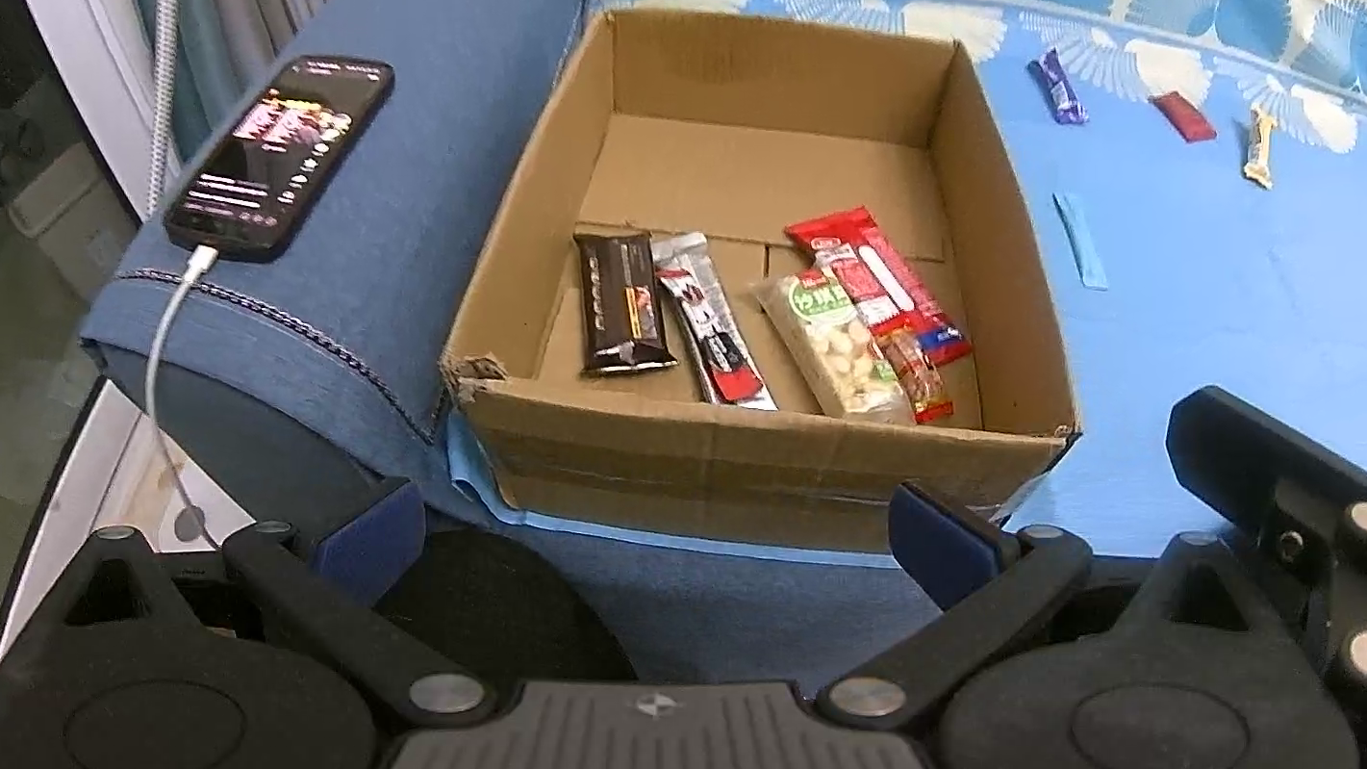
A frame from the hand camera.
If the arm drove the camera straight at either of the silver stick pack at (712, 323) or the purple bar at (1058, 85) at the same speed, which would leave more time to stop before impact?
the purple bar
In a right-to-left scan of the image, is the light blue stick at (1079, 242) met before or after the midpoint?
before
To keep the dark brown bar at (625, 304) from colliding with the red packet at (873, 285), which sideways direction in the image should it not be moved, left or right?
right
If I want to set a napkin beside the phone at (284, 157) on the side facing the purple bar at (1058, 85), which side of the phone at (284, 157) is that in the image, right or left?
right
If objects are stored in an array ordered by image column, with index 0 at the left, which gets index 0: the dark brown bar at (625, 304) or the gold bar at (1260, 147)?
the dark brown bar
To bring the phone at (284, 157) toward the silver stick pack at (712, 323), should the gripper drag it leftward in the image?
no
